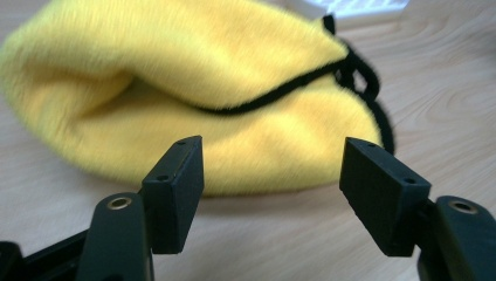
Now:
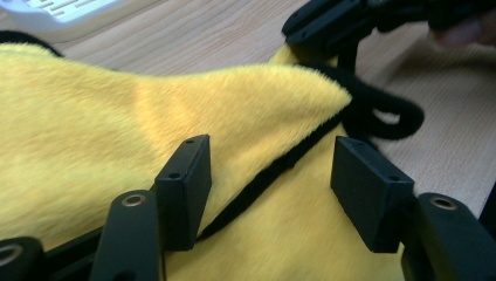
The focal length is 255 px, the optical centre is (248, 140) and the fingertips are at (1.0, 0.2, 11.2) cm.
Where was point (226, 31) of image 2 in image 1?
[433, 60]
